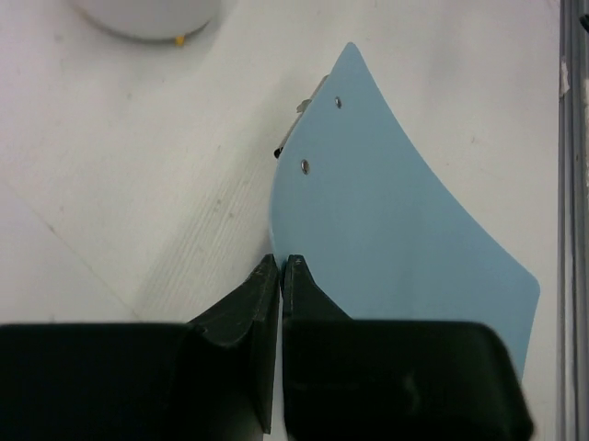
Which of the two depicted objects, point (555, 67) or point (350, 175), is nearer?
point (350, 175)

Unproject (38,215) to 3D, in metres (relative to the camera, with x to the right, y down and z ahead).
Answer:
(-0.192, -0.007, 0.263)

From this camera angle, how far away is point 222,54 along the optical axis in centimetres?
35.4

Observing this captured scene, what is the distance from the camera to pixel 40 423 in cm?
2.9

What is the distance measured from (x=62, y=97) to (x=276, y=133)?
0.184 meters

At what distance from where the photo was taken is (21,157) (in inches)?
10.76

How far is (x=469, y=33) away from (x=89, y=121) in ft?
1.529

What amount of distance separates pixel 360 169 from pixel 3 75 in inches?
11.76

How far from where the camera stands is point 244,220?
0.304m

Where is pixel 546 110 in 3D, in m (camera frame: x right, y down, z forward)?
(0.320, -0.147, 0.456)

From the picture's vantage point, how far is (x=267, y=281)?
11.2 cm

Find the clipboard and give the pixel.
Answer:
(396, 239)

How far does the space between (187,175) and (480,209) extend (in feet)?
0.974

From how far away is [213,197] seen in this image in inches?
11.98

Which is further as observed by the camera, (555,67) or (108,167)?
(555,67)

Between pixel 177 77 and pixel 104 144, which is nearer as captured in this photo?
pixel 104 144

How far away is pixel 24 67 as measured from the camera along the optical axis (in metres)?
0.297

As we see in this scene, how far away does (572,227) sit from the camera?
1.316 ft
